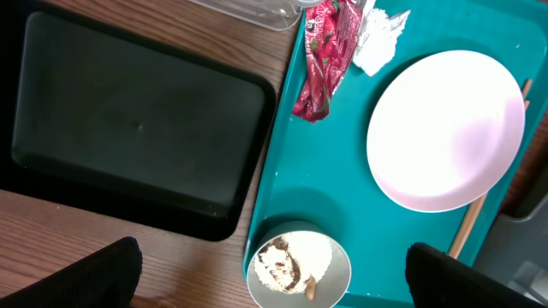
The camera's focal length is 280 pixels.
The planar move that aligns the end effector with the white tissue seen at (381, 29) is 10.2 centimetres right and 6.3 centimetres up.
The off-center distance of the black tray seen at (135, 121) from the gripper centerline is 15.3 centimetres left.
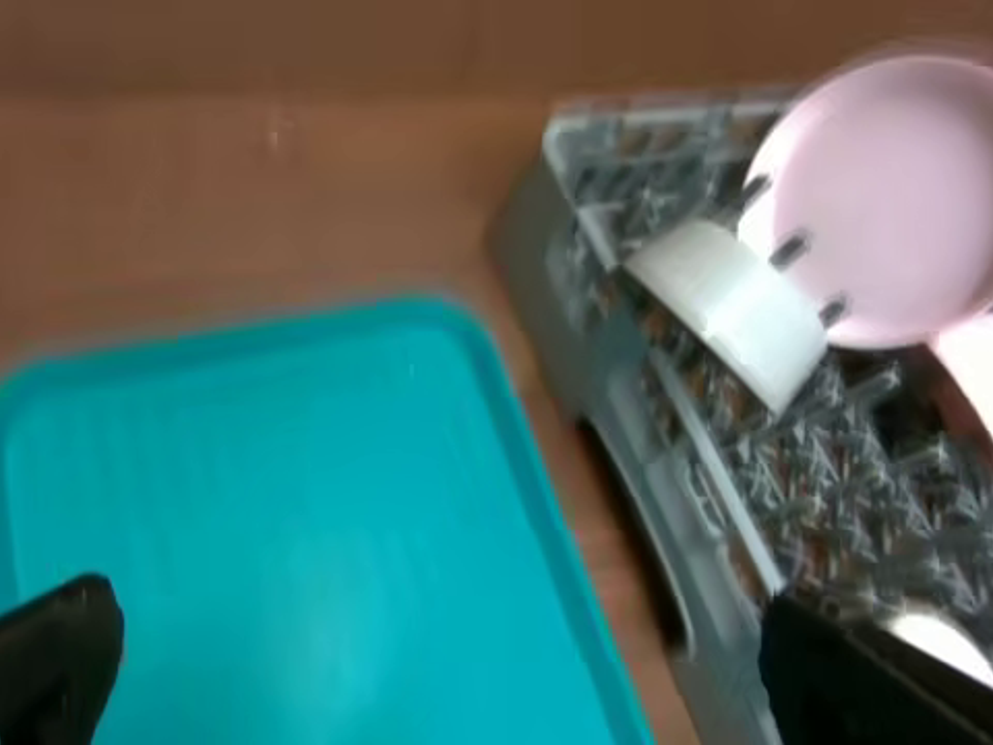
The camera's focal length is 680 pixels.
The off-center distance of the teal tray seen at (284, 468) from the gripper centerline is 9.2 centimetres left.
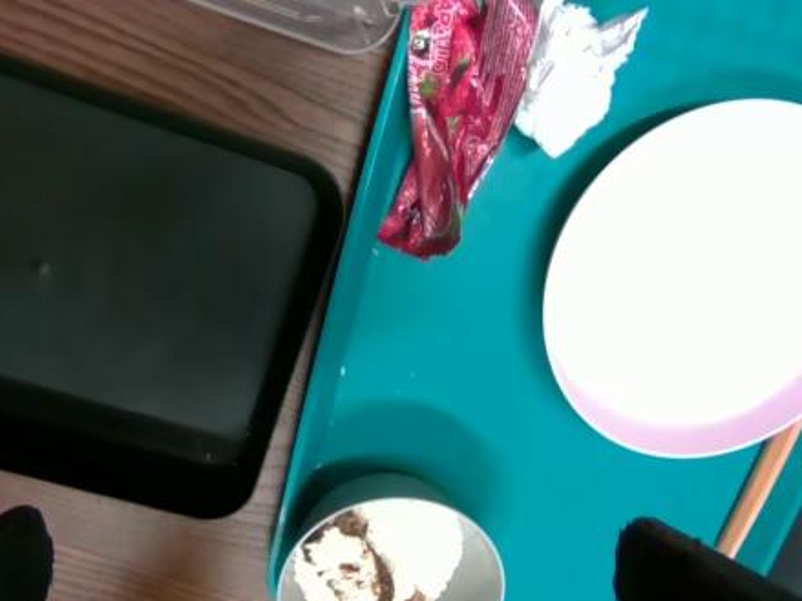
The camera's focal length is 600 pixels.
The off-center distance of the white tissue seen at (580, 52) from the gripper centerline is 10.3 centimetres right.
